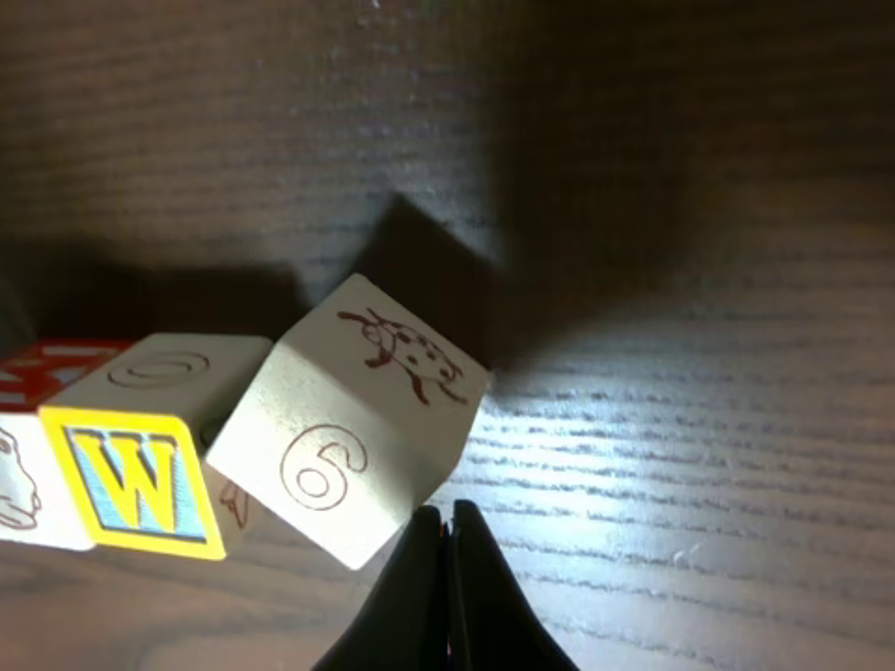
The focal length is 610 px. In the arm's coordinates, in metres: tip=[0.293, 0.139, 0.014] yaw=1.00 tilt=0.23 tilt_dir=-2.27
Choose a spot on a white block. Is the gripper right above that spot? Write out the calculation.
White block: pixel (338, 446)
Spot straight below the gripper: (465, 460)
Error right in the image ~ -0.015 m
Error up in the image ~ 0.019 m
Image right, in the arm's axes = (cos(yaw), sin(yaw)) = (cos(1.00), sin(1.00)) = (0.540, 0.841)
Image up, in the arm's axes = (-sin(yaw), cos(yaw)) = (-0.841, 0.540)
Move = error right * image right + error up * image up = -0.015 * (0.540, 0.841) + 0.019 * (-0.841, 0.540) = (-0.024, -0.002) m
Target = tip + move = (0.293, 0.139) + (-0.024, -0.002) = (0.269, 0.137) m
Length of the move = sqrt((-0.024)**2 + (-0.002)**2) = 0.024 m
Lined up (within 0.02 m)? 0.024 >= 0.02, so no
